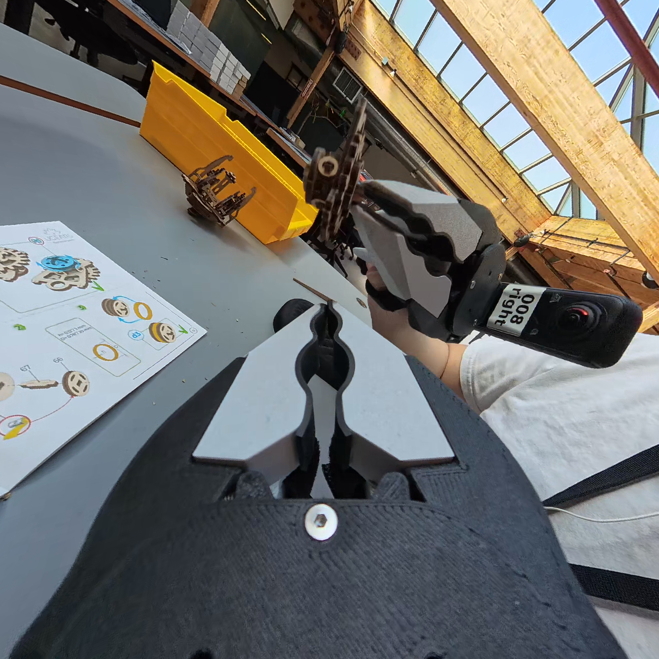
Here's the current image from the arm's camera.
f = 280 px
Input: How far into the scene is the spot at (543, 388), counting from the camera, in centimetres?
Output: 31.7 centimetres
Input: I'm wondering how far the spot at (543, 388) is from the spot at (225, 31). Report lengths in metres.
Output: 7.217 metres
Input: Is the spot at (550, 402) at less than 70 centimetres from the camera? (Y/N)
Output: Y
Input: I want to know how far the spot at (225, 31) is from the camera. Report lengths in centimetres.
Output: 481.0 centimetres
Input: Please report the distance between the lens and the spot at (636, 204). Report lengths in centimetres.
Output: 358.3 centimetres
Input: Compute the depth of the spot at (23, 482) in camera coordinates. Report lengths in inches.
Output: 4.7 inches
